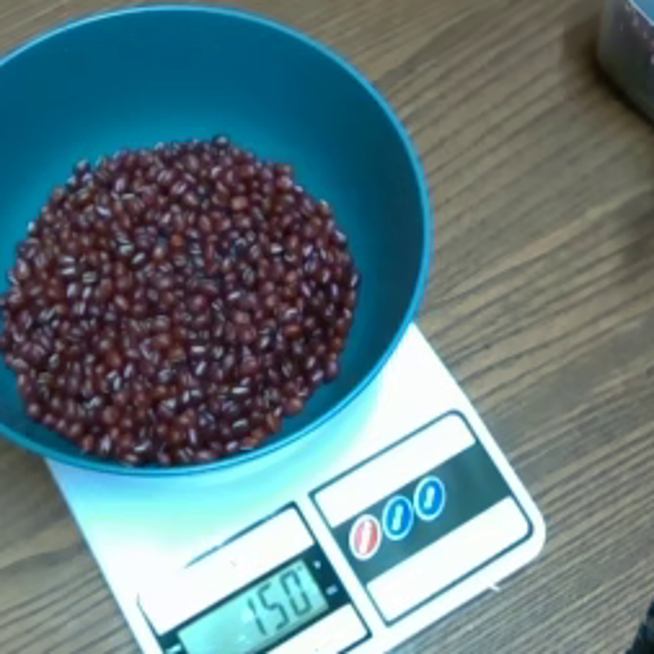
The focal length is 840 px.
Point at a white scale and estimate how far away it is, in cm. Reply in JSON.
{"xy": [293, 557], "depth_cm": 30.8}
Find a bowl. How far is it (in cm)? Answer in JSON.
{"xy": [143, 76], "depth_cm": 31.5}
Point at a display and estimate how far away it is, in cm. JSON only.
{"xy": [275, 606], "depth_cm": 30.4}
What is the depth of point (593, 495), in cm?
33.3
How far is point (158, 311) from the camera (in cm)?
30.9
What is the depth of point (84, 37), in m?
0.295
